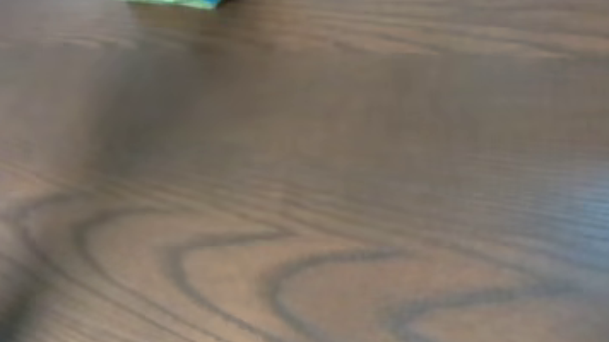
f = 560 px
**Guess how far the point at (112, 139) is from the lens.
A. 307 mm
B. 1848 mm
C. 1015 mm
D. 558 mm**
D

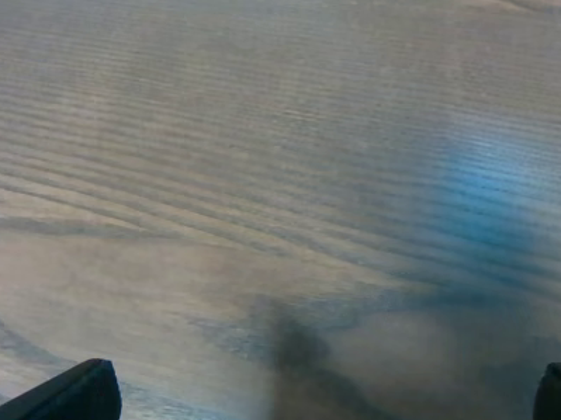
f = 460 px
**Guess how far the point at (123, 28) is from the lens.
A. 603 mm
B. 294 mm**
B

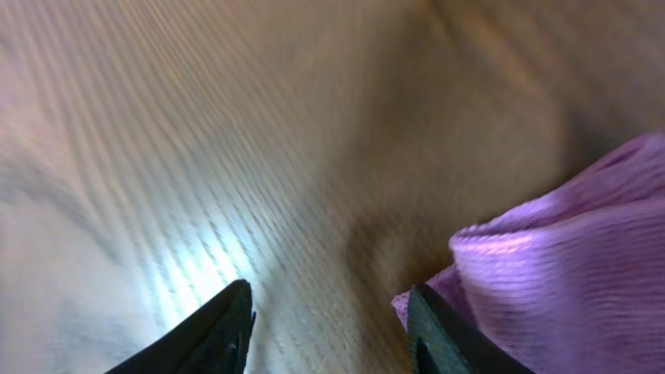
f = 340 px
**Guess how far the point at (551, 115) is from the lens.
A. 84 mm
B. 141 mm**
B

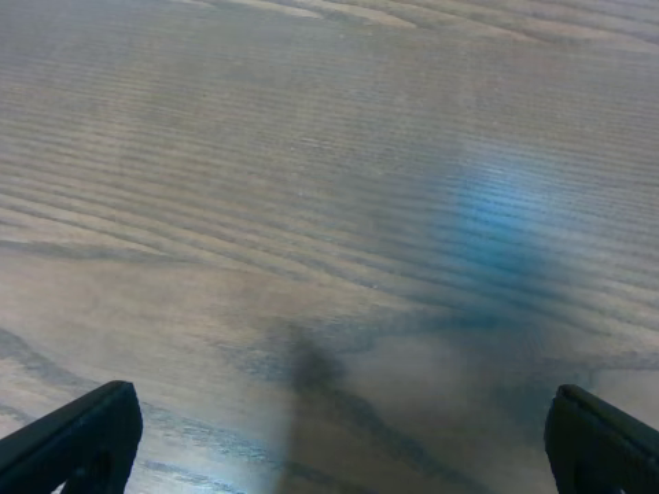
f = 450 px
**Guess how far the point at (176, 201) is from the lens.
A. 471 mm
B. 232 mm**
B

